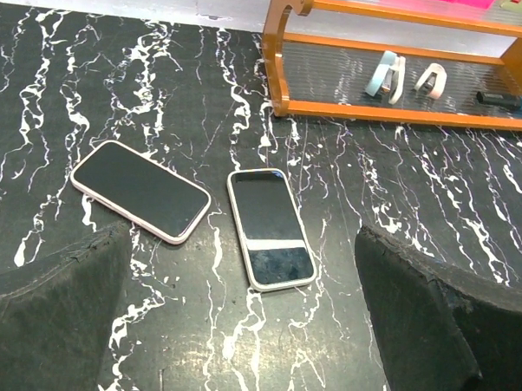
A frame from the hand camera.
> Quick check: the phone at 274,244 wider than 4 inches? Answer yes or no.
no
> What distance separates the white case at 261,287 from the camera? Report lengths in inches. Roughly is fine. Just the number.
15
